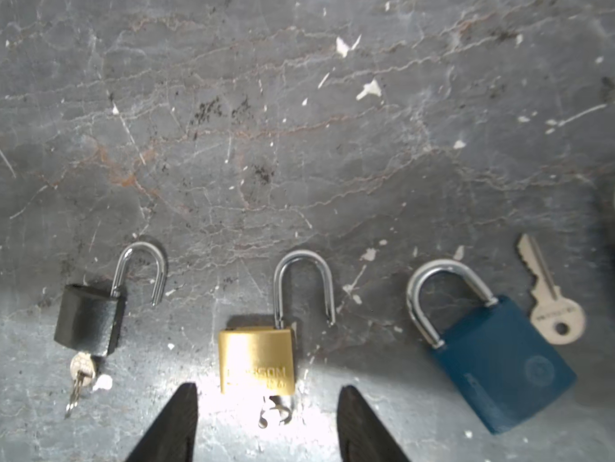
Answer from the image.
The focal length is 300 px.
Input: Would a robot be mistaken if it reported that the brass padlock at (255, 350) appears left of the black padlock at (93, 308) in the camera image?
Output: yes
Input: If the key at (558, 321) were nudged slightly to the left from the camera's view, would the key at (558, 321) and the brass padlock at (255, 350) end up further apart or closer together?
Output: closer together
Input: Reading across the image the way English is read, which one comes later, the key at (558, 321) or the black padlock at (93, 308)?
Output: the key
